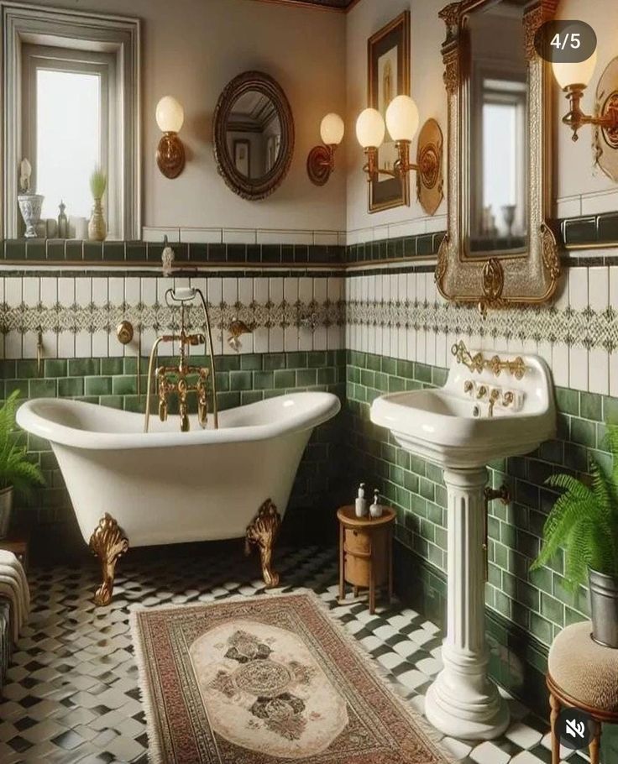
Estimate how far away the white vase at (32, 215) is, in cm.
392.4
